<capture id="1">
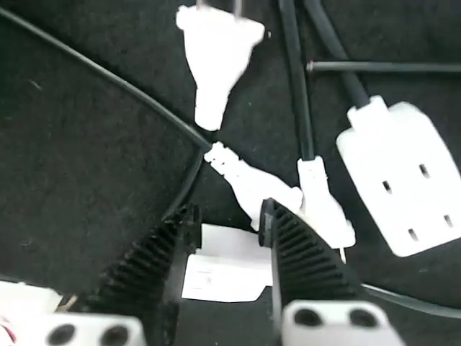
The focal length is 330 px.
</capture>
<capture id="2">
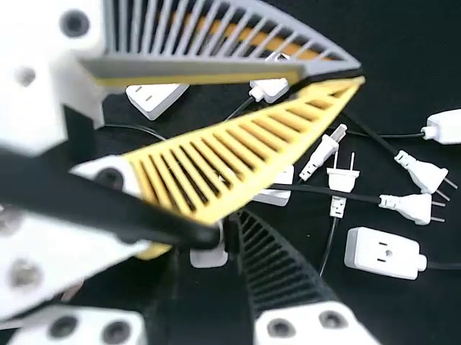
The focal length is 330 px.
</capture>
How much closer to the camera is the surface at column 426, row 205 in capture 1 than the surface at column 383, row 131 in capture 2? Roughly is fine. 17 centimetres
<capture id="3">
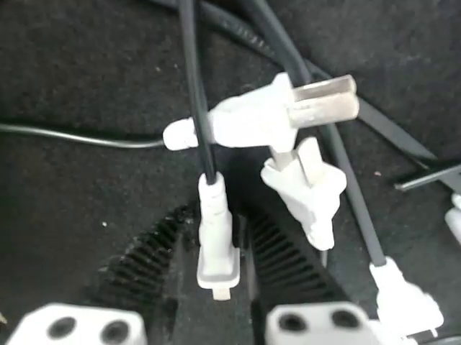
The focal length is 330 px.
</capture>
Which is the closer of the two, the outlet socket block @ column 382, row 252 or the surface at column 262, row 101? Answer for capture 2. The outlet socket block @ column 382, row 252
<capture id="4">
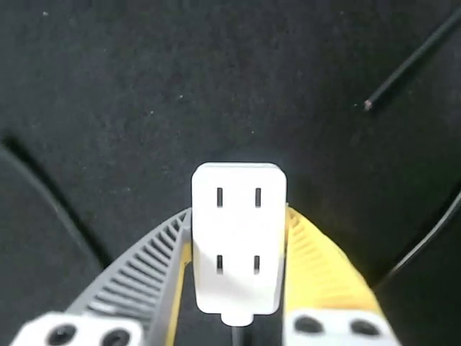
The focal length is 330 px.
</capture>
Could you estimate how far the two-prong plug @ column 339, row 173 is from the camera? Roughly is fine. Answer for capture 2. Around 26 centimetres
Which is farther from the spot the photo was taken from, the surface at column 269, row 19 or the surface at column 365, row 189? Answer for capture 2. The surface at column 365, row 189
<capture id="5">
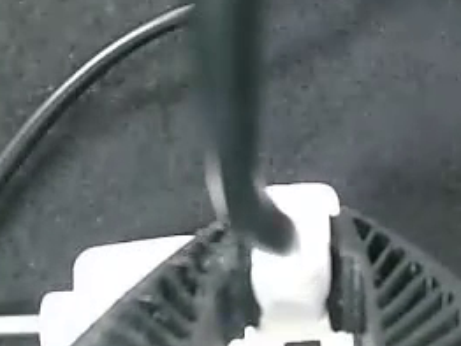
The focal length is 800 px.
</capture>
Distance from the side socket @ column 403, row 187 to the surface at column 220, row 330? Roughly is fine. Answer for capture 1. Around 13 centimetres
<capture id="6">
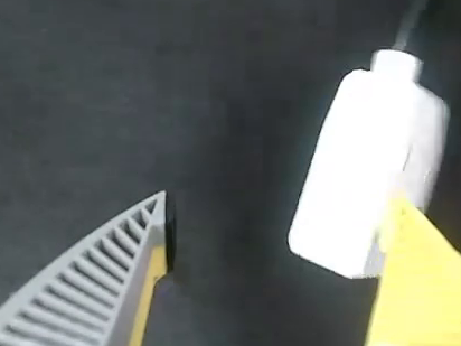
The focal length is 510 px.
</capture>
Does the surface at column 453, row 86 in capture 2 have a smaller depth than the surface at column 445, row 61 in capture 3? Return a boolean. False
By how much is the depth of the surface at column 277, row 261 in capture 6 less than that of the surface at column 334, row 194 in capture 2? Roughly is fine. 10 centimetres
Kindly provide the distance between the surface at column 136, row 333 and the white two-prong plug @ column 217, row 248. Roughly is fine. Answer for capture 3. Around 5 centimetres
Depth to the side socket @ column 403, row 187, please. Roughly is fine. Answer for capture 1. Around 11 centimetres
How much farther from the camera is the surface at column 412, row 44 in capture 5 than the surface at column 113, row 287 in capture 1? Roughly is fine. 7 centimetres
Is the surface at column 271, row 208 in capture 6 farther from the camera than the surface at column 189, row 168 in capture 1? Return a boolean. True
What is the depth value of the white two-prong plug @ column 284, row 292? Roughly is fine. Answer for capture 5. Around 12 centimetres
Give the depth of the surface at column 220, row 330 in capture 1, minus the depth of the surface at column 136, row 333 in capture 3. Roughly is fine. 11 centimetres
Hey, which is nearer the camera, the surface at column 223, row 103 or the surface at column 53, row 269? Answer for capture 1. The surface at column 223, row 103
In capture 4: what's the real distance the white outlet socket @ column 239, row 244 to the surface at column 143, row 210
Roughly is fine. Around 4 centimetres
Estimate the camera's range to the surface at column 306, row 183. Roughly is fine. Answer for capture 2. Around 27 centimetres
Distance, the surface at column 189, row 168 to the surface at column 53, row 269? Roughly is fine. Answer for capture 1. Around 10 centimetres
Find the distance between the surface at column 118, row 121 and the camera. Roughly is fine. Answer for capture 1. Around 12 centimetres
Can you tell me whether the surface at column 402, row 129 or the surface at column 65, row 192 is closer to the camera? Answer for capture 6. The surface at column 402, row 129
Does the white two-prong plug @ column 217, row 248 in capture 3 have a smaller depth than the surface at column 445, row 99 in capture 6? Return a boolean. True
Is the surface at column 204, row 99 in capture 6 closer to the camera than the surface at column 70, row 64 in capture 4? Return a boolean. False
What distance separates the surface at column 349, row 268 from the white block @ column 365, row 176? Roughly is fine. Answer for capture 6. Around 2 centimetres
